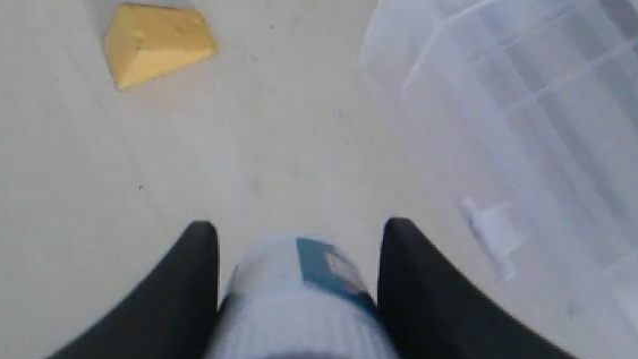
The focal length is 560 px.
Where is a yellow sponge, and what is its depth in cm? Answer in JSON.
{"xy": [151, 40], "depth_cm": 34.4}
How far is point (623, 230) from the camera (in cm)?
31.1
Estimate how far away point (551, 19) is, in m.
0.300
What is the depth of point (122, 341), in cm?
7.3
